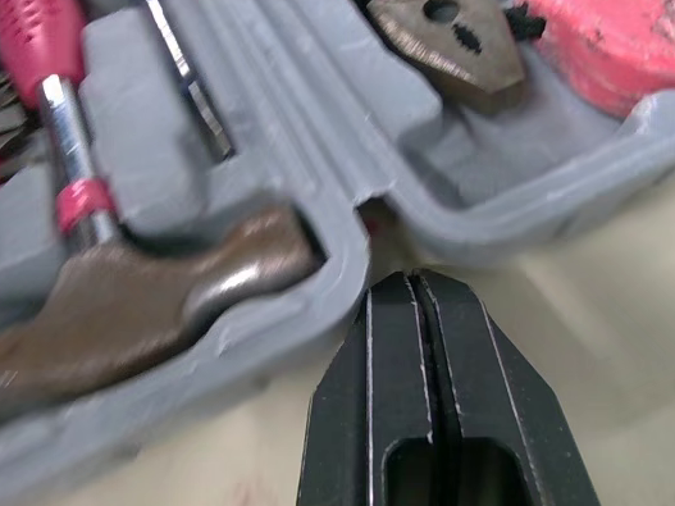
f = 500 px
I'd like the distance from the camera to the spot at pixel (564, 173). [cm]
9.2 cm
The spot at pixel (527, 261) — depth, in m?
0.097 m
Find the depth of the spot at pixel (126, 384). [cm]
8.3 cm
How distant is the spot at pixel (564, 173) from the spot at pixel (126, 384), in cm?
8.6 cm
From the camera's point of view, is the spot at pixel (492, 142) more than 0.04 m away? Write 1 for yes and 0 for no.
1
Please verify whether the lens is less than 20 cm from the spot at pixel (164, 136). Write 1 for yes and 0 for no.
1
